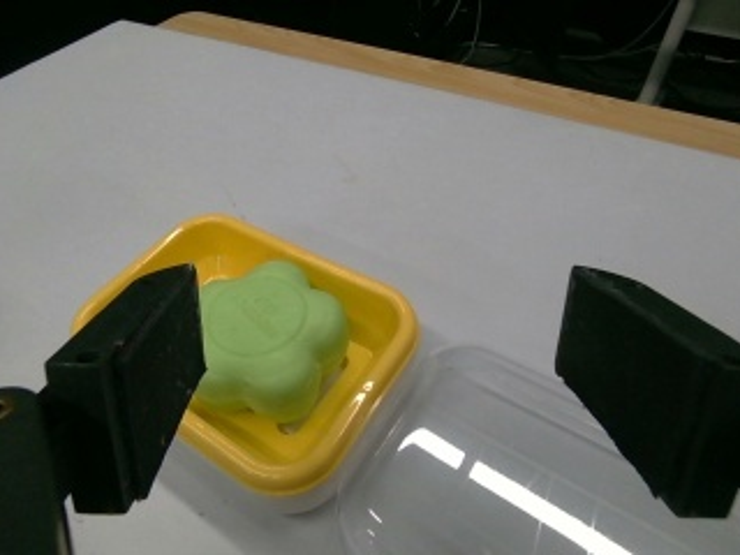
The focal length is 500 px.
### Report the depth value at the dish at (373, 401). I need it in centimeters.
About 18 cm.

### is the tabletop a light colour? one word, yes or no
Yes

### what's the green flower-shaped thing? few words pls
a bar of soap

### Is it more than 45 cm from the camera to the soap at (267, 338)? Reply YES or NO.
NO.

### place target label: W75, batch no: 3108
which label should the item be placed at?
It should go at label W75.

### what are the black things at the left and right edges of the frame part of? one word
Gripper

